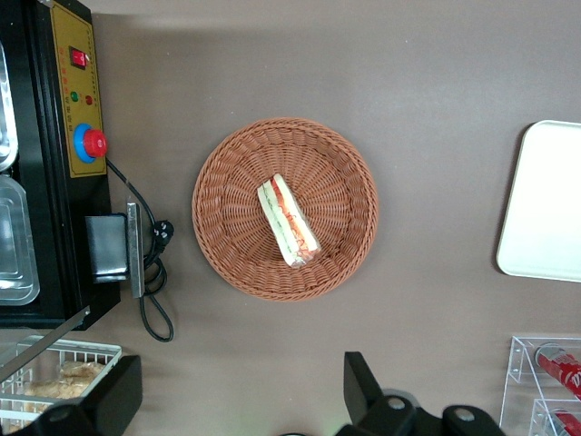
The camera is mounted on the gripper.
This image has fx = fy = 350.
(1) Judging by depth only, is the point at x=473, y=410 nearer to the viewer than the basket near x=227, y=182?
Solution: yep
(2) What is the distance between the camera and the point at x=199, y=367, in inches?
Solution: 25.9 in or so.
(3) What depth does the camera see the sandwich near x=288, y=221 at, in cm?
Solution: About 55.0 cm.
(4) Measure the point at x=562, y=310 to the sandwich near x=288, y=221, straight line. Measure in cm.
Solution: 52.0 cm
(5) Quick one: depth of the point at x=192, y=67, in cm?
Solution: Roughly 57.5 cm from the viewpoint.
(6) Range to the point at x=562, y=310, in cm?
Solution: Around 62.6 cm.
